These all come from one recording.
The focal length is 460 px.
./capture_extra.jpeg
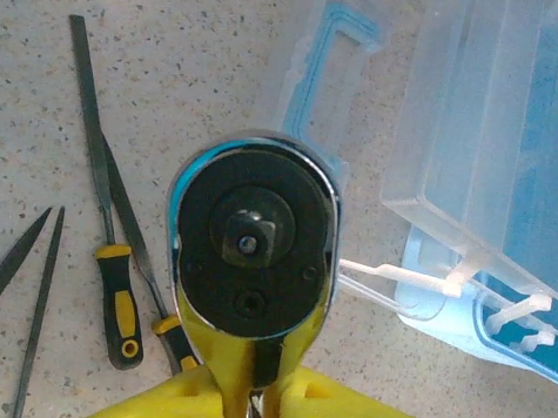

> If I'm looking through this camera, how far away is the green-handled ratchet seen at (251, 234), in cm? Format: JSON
{"value_cm": 7.1}
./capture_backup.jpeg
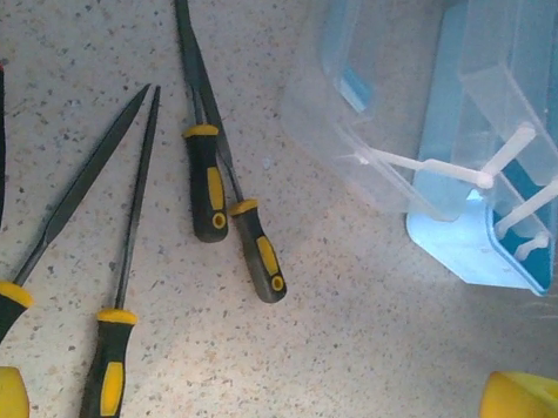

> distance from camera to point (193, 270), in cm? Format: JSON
{"value_cm": 23.8}
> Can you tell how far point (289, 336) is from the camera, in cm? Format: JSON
{"value_cm": 28.7}
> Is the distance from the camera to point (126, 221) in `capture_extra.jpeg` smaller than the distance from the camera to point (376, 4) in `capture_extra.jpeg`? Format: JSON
{"value": true}
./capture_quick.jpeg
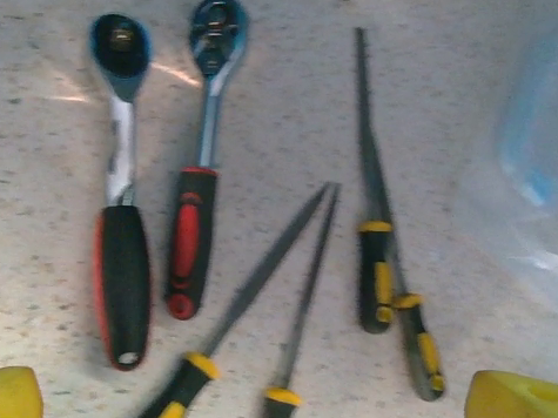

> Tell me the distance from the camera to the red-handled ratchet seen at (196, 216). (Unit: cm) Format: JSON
{"value_cm": 19.6}
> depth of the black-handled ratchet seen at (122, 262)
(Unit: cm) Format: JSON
{"value_cm": 17.9}
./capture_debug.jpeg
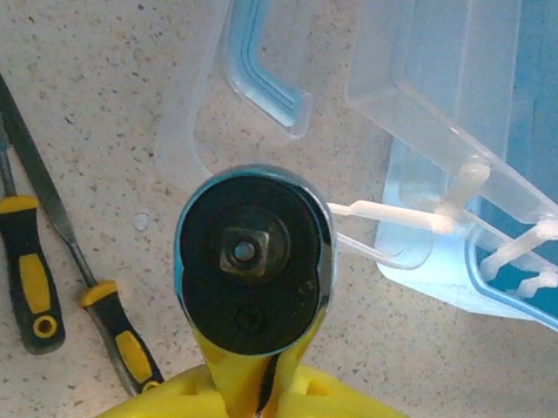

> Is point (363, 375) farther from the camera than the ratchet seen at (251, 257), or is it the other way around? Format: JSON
{"value": "point (363, 375)"}
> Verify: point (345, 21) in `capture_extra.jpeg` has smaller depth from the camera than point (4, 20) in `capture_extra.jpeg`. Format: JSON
{"value": false}
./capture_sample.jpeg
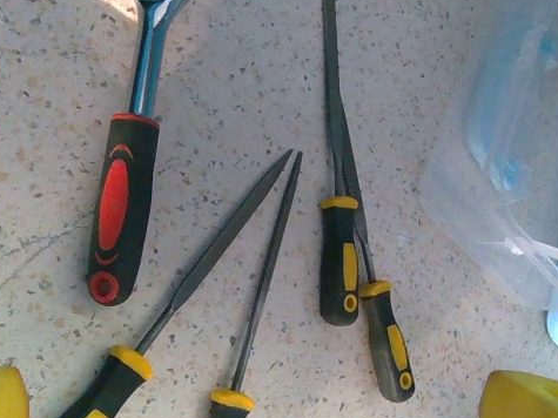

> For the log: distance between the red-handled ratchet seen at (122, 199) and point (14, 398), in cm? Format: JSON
{"value_cm": 7.9}
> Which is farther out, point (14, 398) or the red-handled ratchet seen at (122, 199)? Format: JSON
{"value": "red-handled ratchet seen at (122, 199)"}
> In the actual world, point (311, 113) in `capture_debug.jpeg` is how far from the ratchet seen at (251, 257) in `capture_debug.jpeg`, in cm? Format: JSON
{"value_cm": 22.4}
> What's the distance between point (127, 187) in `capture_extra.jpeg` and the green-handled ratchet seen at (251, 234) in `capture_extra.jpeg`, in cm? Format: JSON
{"value_cm": 17.7}
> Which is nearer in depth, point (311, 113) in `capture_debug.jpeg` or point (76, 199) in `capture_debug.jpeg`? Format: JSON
{"value": "point (76, 199) in `capture_debug.jpeg`"}
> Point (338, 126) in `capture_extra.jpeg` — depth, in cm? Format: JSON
{"value_cm": 32.7}
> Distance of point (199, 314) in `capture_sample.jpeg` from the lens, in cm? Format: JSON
{"value_cm": 18.4}
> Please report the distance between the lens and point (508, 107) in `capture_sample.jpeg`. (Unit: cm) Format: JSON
{"value_cm": 28.8}
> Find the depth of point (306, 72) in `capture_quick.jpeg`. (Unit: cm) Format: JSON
{"value_cm": 25.4}
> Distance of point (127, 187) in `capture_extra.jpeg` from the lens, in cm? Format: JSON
{"value_cm": 23.2}
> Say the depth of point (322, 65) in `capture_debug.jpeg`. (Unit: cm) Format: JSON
{"value_cm": 29.2}
